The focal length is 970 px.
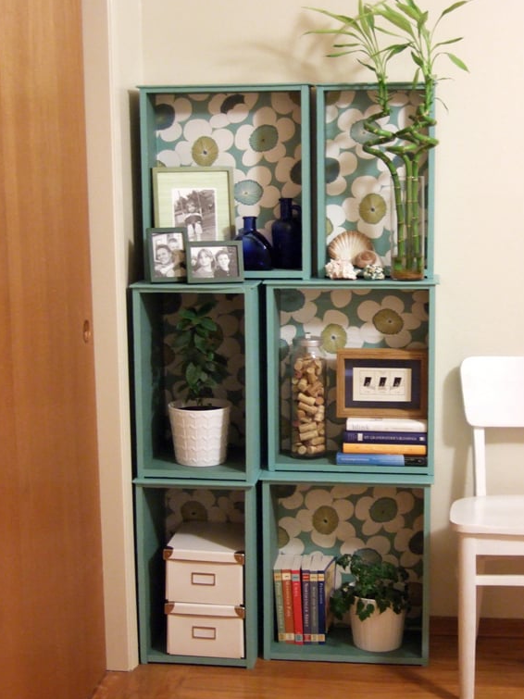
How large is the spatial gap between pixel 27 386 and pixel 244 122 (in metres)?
1.20

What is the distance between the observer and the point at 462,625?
99.6 inches

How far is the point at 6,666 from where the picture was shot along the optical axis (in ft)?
6.68

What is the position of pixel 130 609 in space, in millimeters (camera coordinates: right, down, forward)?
(-380, 749, 2782)

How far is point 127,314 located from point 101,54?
715 mm

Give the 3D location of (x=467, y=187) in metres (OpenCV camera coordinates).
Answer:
(0.62, -0.49, 2.89)

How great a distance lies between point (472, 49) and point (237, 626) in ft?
5.98

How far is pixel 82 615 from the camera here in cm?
255

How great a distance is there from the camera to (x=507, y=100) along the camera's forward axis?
284 centimetres

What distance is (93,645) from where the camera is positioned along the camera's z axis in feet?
8.73

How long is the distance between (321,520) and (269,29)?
1.52 m

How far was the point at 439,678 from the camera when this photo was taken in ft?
9.00

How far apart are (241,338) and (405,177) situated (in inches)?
28.4

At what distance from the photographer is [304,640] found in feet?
9.58

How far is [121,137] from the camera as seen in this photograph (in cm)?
269

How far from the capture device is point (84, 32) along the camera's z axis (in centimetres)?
257

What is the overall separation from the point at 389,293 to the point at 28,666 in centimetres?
149

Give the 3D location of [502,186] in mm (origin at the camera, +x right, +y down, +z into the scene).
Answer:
(717, -486, 2875)
